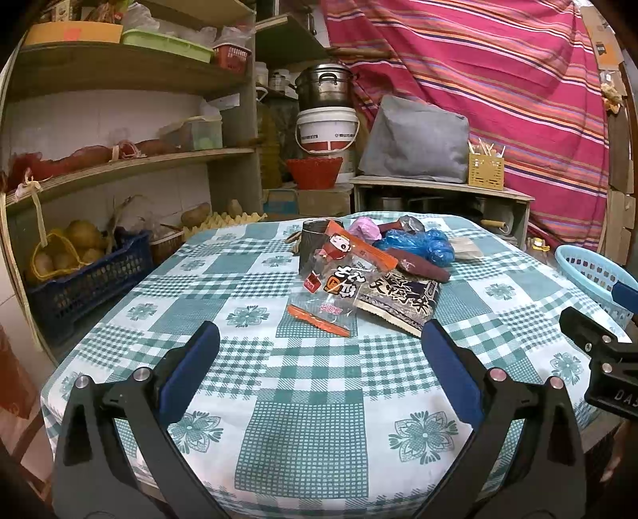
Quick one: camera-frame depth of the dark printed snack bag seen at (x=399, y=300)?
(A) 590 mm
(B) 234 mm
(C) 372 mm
(B)

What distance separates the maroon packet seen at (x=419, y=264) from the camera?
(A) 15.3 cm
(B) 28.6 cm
(B)

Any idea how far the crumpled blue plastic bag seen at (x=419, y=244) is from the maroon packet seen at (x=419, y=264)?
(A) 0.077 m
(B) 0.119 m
(A)

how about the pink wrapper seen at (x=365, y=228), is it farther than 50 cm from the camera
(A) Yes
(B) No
(B)

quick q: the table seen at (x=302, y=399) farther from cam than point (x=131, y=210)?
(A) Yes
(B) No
(B)

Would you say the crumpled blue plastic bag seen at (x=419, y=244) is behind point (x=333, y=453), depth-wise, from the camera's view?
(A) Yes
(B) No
(A)

